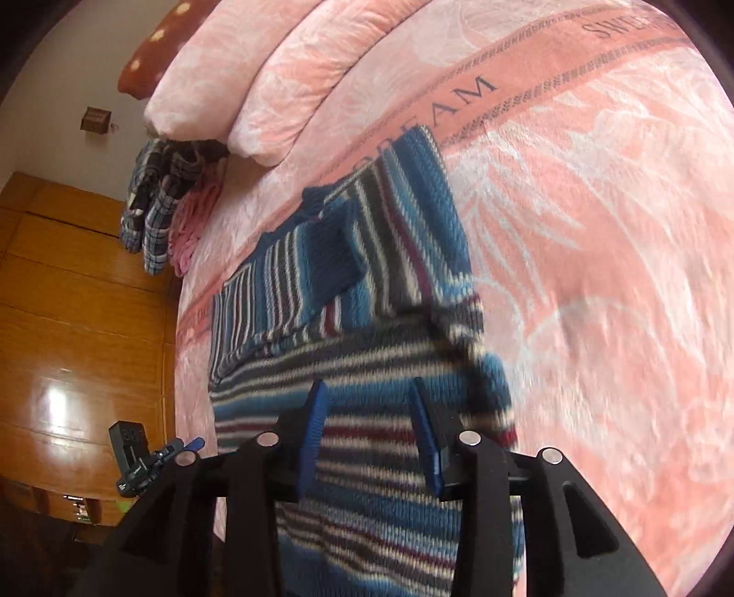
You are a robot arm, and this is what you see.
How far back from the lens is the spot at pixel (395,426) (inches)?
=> 8.0 in
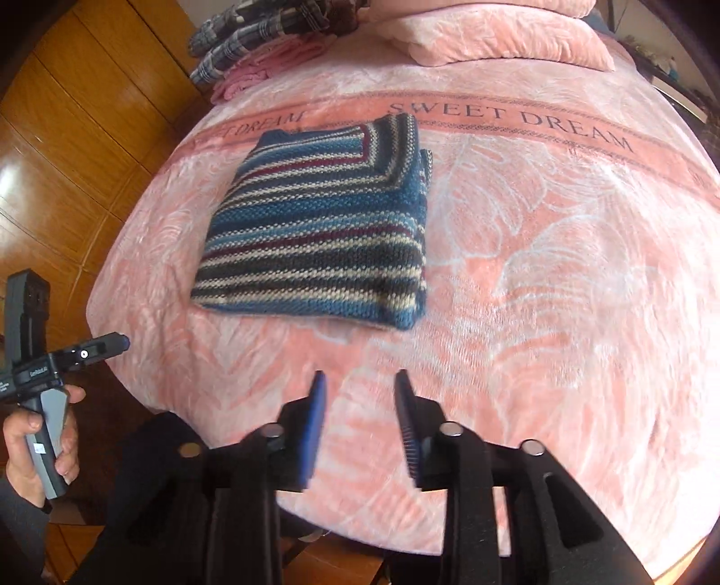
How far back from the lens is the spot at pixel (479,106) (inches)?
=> 12.3 in
